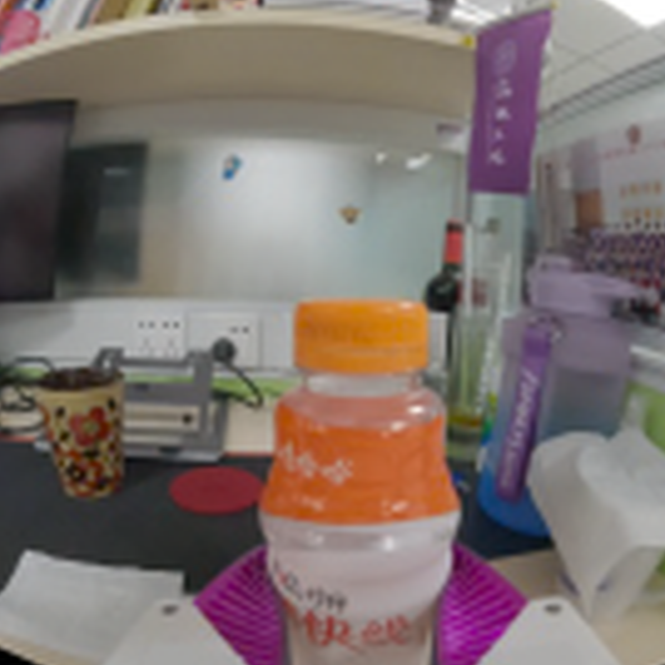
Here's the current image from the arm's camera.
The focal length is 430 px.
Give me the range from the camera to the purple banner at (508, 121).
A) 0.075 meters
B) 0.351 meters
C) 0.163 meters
B) 0.351 meters

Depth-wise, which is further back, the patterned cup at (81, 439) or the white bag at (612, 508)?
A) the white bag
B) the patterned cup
B) the patterned cup

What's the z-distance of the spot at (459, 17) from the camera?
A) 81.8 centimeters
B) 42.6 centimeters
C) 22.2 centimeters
B) 42.6 centimeters

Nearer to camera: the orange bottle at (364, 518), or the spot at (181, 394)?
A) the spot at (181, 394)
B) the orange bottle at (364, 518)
B) the orange bottle at (364, 518)

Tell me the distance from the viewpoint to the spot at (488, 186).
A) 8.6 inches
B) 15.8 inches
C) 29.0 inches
B) 15.8 inches

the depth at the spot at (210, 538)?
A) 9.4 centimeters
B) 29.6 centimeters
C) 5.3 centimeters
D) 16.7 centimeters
B) 29.6 centimeters

